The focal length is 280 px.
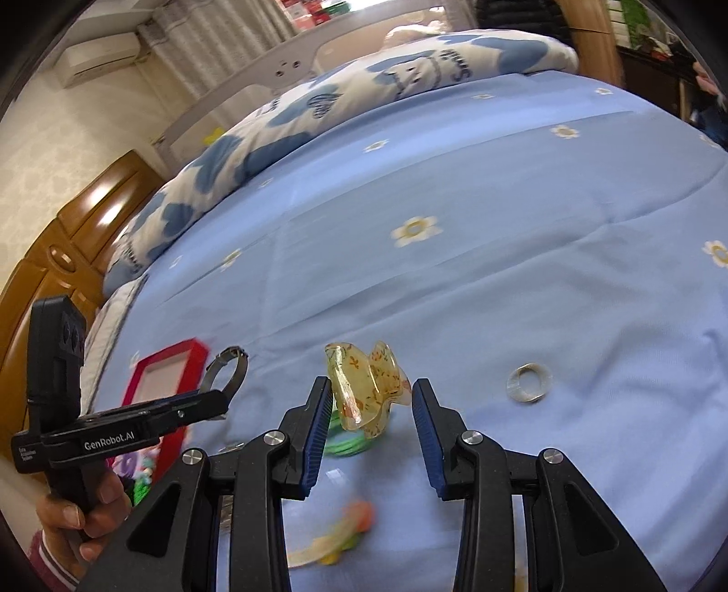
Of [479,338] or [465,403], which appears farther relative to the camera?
[479,338]

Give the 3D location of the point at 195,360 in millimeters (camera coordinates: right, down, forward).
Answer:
(-215, 59, 293)

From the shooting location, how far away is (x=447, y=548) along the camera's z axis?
0.107 metres

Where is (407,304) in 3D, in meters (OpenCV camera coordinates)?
(0.031, -0.006, 0.228)

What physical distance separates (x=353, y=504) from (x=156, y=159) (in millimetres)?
2076

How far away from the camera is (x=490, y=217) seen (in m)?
0.246

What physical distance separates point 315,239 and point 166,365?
30.6 cm

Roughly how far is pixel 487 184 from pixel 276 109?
0.819 m

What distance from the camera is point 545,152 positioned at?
274 mm

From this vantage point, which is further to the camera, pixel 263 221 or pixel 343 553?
pixel 263 221

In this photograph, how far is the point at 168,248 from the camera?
804mm

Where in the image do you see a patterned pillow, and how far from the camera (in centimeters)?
[319, 105], 62.4 centimeters

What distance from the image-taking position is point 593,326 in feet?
0.473

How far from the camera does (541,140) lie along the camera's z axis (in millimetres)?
294

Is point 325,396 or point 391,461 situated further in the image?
point 391,461

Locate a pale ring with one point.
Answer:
(529, 383)

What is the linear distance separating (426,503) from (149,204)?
127.0cm

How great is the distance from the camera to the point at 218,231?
594 millimetres

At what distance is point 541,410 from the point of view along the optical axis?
13.4 centimetres
